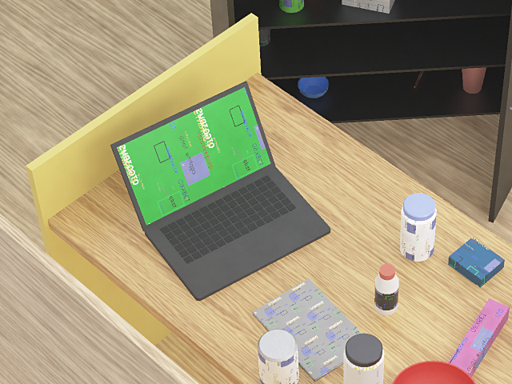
Based on this photo, what's the distance between point <266, 74> and the box located at <476, 262> (metres)? Roughly is fine. Use a full sentence.
In the real scene, point <266, 74> and the box located at <476, 262> are separated by 1.3 m, point to point.

How far off is the book located at <310, 327> from whoever took this picture (metres)? Roughly is fine. Use a full sentence.
Along the camera's viewing axis, the book located at <310, 327> is 2.9 m out.

How far into the scene is the box located at <476, 262>, counting from the camera (metres)? Roughly is fine. Use a full sentence.
The box located at <476, 262> appears at a camera distance of 3.0 m.

Quick one: depth of point <420, 381> (metres)? Roughly is fine. Use a full sentence.
Measured from the camera, point <420, 381> is 2.8 m away.

I want to know how far the bottle located at <386, 290> is from the camera. I need it in metres. Roughly is fine. Use a full sentence.
The bottle located at <386, 290> is at a depth of 2.9 m.

Can you tell how far the laptop located at <214, 194> is from the camera (metres)? Roughly is fine. Use a full sentence.
The laptop located at <214, 194> is at a depth of 3.1 m.

Find the distance between point <266, 74> and the camera. I need it in metres. Roughly is fine. Use a full sentence.
The camera is separated from point <266, 74> by 4.1 m.

